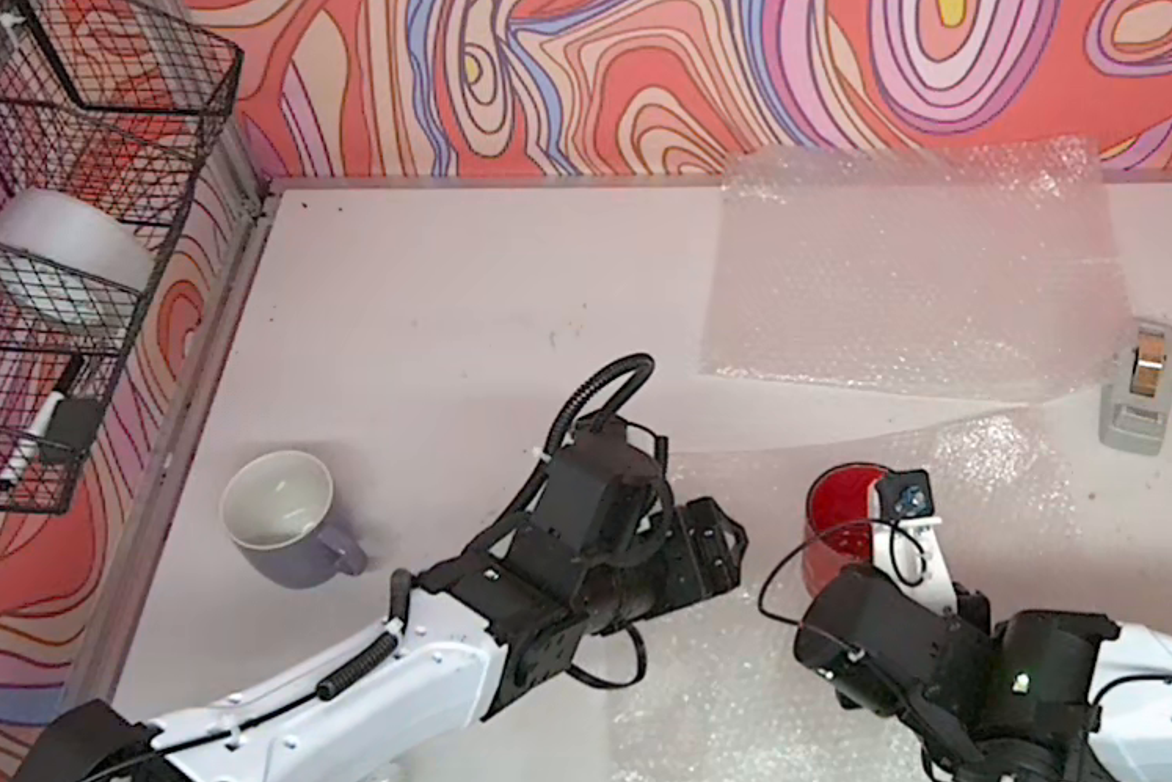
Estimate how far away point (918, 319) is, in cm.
109.8
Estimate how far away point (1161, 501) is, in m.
0.992
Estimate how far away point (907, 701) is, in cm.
60.1
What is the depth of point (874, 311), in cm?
111.1
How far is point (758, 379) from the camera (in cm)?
105.6
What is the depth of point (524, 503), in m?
0.699
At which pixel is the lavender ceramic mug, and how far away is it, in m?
(278, 509), 0.979 m
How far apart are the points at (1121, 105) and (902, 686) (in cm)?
78.2
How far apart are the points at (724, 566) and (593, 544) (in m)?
0.128
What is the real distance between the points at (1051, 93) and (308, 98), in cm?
76.6
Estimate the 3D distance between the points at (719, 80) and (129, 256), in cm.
60.0
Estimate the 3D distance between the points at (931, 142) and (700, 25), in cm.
28.3
